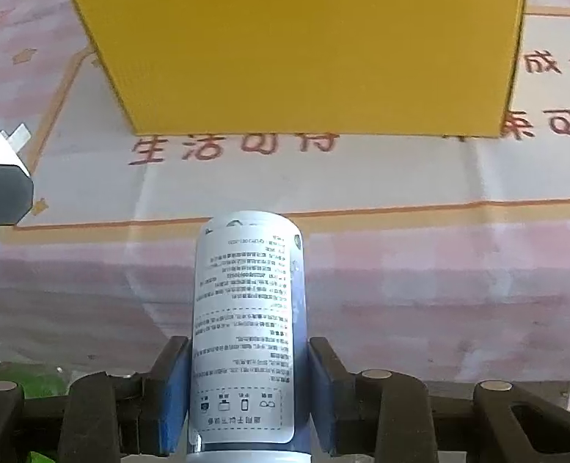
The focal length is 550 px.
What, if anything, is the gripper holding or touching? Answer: A cylindrical container with a printed label
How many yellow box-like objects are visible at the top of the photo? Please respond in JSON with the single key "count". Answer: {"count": 1}
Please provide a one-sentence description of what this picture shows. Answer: A dark two-fingered gripper is positioned around an upright cylindrical container with a printed white label, in front of a yellow box-like object resting on a pale cloth decorated with Chinese characters.
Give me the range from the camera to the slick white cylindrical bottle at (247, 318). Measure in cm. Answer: 13.0 cm
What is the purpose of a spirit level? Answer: A spirit level is used to check whether a surface is perfectly horizontal or vertical.
